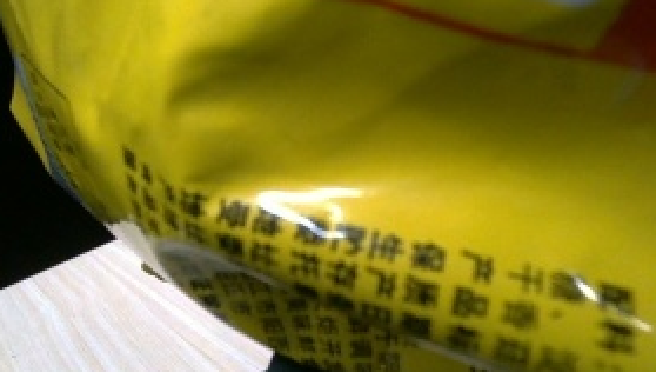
Q: How far from the surface at <224, 342> is the bag at pixel <445, 151>?
A: 27.6 centimetres
Q: Tell me which of the surface at <15, 323> and the bag at pixel <445, 151> sits nearer to the lens.
A: The bag at pixel <445, 151>
Q: Need depth of the surface at <386, 276> from the camera.
A: 5.1 centimetres
Q: Who's closer to the camera, the surface at <170, 340> or the surface at <450, 229>?
A: The surface at <450, 229>
Q: How far is the surface at <386, 276> located from the surface at <450, 229>?
A: 0.8 centimetres
Q: Next: depth of the surface at <224, 342> minus depth of the surface at <405, 293>.
A: 25.0 centimetres
